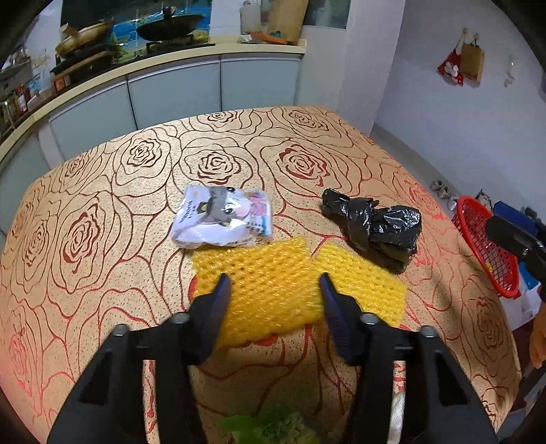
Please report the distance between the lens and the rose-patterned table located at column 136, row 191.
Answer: 0.187 m
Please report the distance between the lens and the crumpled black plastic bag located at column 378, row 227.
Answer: 0.142 m
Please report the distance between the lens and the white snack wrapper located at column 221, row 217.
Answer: 0.134 m
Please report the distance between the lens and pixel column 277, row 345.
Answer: 0.117 m
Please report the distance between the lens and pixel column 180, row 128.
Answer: 0.275 m
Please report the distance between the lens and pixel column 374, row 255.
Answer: 0.158 m
